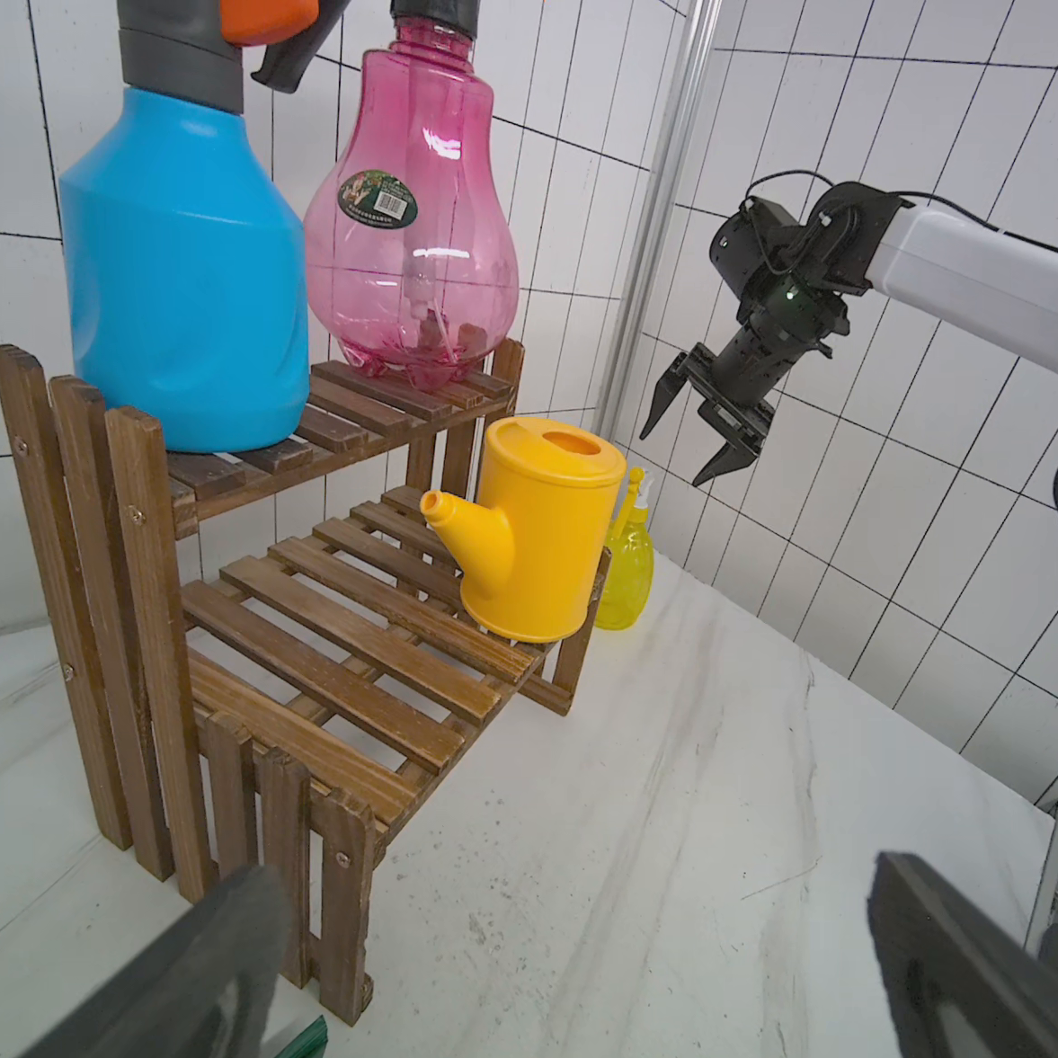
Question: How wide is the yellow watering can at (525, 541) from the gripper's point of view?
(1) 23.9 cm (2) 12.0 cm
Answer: 2

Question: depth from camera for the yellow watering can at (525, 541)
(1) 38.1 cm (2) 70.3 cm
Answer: 1

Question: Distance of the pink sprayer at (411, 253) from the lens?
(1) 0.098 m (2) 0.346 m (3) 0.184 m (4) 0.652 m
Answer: 2

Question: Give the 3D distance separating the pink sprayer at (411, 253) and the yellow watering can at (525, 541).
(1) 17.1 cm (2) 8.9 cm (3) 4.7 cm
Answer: 1

